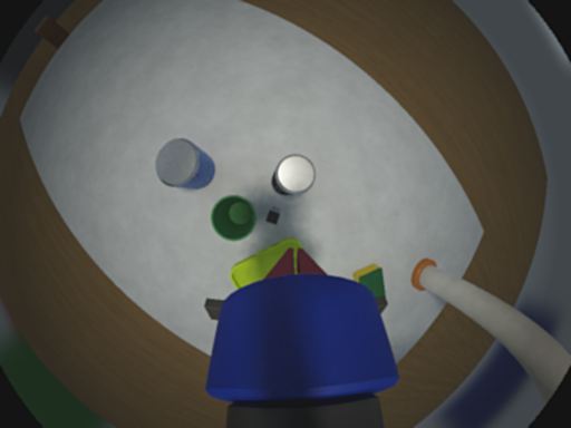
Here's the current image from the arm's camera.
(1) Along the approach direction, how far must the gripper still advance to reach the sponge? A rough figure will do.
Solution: 15 cm in the pointing direction.
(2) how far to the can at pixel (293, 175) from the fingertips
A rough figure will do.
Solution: roughly 14 cm
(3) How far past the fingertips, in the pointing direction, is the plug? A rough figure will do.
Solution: I'd say 22 cm.
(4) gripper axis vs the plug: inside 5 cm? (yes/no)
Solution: No
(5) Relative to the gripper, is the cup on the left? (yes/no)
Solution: Yes
